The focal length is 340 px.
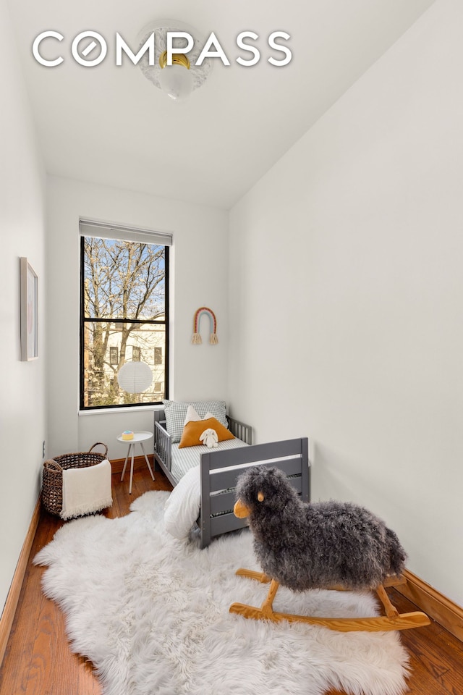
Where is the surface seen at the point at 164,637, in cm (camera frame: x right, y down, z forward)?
(-27, 117, 137)

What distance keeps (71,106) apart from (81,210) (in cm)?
104

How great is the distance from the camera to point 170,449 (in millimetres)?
2744

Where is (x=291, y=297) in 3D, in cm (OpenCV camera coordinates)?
(45, -38, 254)

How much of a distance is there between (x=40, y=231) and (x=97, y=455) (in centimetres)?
179

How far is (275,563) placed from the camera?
4.62ft

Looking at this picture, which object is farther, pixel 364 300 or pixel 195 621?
pixel 364 300

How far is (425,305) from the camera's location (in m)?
1.55

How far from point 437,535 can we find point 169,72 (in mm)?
2521

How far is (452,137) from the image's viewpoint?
143 centimetres

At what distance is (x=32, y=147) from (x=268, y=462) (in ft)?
8.39

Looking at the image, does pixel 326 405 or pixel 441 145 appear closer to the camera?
pixel 441 145

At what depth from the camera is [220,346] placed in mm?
3617

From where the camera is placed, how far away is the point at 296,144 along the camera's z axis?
247 cm

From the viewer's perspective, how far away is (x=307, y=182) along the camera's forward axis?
2.35 metres

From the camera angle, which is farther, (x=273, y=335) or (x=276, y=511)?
(x=273, y=335)

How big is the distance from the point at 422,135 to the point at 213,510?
218 centimetres

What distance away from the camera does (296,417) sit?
2.46 metres

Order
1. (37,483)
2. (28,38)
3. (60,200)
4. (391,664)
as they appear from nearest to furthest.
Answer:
(391,664) < (28,38) < (37,483) < (60,200)

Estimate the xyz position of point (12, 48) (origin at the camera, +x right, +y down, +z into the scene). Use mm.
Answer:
(-1052, -1437, 1632)

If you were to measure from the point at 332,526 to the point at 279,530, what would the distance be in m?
0.22

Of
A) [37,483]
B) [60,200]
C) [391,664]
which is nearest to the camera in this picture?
[391,664]

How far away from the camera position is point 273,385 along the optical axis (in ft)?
9.09
